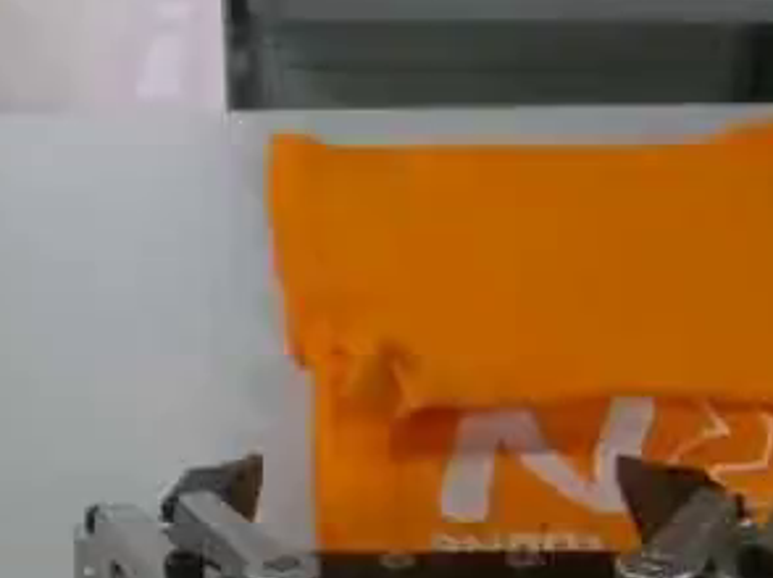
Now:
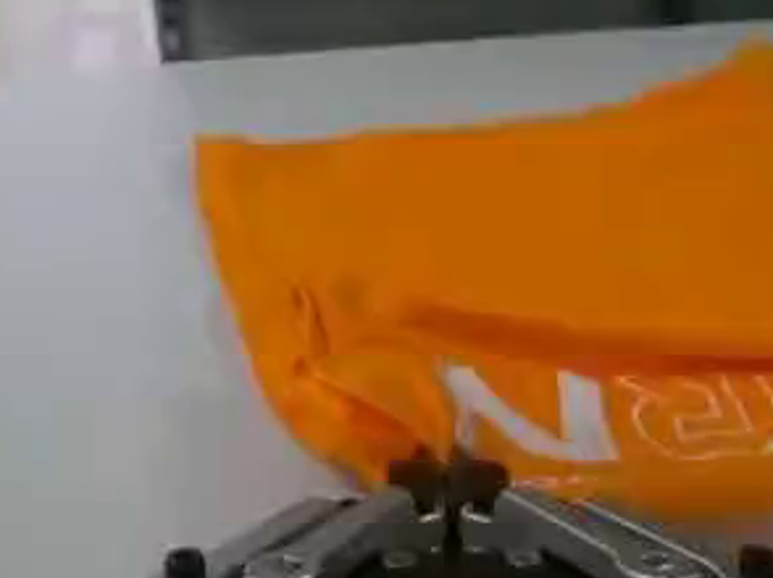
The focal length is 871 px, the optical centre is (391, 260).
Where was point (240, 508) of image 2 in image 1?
out of view
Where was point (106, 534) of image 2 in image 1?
out of view
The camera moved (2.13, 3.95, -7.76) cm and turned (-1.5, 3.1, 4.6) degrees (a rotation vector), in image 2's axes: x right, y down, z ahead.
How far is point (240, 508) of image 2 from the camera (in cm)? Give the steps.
Same point in image 1: out of view, so can't triangulate
Depth ≈ 26.2 cm
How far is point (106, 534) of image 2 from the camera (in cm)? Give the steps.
Same point in image 1: out of view, so can't triangulate
Depth ≈ 25.2 cm
